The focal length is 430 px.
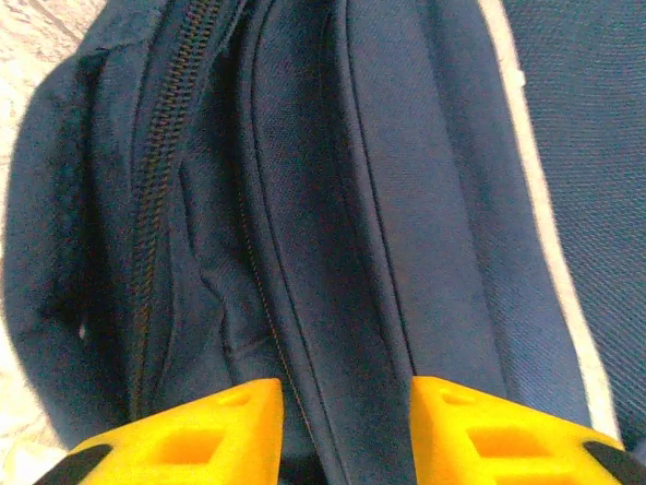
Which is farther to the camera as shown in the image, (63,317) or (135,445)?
(63,317)

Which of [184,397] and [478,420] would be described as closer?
[478,420]

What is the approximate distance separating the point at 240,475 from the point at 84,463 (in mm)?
22

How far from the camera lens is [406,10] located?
124mm

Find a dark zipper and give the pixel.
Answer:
(164, 175)

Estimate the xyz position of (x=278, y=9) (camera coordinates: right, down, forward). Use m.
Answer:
(-0.013, -0.071, 0.129)

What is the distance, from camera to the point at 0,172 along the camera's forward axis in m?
0.14

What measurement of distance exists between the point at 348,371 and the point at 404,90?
86mm

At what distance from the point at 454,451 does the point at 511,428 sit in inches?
0.56

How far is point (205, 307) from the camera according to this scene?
0.450 ft

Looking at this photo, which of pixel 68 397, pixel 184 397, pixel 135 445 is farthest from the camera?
pixel 184 397

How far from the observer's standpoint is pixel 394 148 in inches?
4.77

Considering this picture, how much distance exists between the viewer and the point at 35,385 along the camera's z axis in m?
0.11

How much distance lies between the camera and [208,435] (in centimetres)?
7.1

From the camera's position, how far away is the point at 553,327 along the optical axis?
12.8 cm

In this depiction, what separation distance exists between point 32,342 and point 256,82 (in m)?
0.09

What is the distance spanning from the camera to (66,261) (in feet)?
0.39

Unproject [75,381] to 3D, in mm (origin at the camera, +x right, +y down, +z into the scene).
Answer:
(-64, 36, 112)
